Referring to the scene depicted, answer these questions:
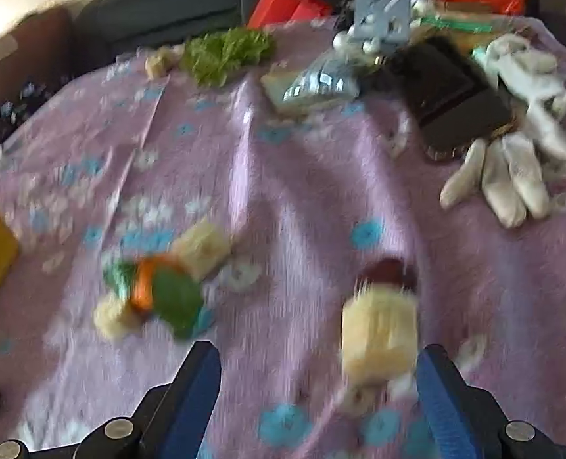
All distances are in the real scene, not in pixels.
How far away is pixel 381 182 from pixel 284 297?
0.105 metres

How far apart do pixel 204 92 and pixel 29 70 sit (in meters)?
1.455

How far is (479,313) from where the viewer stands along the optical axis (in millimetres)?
183

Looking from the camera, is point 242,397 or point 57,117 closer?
point 242,397

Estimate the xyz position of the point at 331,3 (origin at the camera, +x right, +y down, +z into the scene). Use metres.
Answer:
(0.155, -0.793, 1.248)

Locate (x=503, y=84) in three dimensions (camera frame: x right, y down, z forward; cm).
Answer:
(18.3, -12.5, 28.9)

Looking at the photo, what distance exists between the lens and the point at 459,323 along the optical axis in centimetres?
18.6

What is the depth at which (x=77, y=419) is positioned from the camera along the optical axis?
0.654 ft

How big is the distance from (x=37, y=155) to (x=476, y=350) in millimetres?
576

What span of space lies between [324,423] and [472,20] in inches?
15.73

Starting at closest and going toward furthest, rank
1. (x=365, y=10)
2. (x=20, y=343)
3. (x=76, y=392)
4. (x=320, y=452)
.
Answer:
(x=320, y=452) → (x=76, y=392) → (x=20, y=343) → (x=365, y=10)

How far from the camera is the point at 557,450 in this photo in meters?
0.056

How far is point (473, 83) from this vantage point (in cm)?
29.2

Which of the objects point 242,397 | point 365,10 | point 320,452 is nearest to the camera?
point 320,452

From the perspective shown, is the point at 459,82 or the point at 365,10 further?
the point at 365,10

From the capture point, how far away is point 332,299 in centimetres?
22.0

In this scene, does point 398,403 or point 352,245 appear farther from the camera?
point 352,245

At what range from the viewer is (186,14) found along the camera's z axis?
4.491ft

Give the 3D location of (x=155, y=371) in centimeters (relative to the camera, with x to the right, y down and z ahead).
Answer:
(-7.4, 8.0, 21.4)

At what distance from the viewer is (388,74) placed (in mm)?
361

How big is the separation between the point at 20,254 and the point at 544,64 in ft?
1.648

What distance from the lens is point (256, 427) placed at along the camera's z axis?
17.8 cm

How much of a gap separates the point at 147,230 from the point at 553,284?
285 mm
